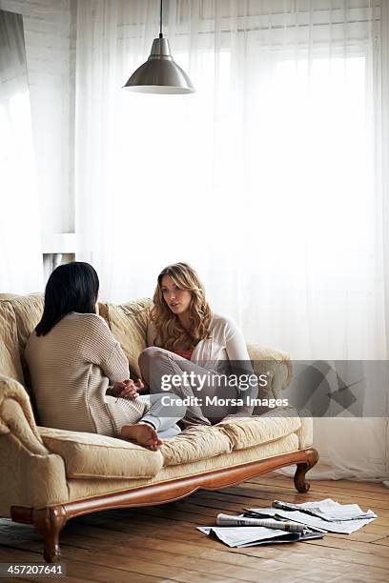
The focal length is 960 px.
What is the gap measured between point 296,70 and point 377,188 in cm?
79

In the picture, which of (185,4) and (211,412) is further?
(185,4)

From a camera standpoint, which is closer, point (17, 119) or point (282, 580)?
point (282, 580)

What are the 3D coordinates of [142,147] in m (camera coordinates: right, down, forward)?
(-0.31, -0.85, 5.62)

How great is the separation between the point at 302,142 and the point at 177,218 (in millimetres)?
857

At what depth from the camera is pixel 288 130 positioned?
5.26 meters

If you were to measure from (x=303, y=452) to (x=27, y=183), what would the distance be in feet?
6.91

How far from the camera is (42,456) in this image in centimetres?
346

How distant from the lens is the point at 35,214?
211 inches

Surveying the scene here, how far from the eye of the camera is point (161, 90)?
15.3 feet

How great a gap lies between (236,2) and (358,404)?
2.33 m

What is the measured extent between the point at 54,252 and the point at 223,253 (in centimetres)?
103

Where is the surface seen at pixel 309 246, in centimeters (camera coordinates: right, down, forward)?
(63, -25, 523)

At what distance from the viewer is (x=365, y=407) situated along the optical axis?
5.16 m

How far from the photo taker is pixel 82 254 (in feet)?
19.0

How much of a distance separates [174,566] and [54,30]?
137 inches

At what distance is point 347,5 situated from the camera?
508 centimetres

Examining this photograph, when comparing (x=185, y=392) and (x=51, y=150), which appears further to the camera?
(x=51, y=150)

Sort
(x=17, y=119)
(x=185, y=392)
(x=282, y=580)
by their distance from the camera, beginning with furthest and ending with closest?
(x=17, y=119), (x=185, y=392), (x=282, y=580)

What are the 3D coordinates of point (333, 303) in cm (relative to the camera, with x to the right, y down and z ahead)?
(75, 6, 520)

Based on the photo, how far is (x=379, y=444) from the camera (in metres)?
5.12

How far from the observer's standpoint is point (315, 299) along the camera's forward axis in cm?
523

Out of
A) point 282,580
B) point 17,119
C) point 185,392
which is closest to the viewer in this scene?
point 282,580
